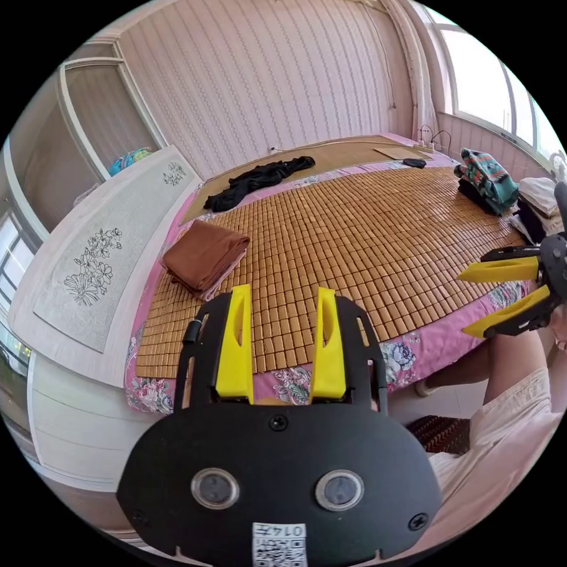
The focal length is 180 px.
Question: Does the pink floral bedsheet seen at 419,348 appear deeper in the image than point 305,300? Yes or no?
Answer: No

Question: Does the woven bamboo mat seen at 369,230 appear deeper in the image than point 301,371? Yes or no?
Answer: Yes

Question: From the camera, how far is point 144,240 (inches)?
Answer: ~29.8 inches

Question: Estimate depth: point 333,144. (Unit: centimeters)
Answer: ~127.1 centimeters

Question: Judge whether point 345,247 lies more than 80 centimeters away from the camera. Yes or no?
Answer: No

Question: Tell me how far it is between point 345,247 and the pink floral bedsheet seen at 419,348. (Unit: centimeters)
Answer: ~34.6 centimeters

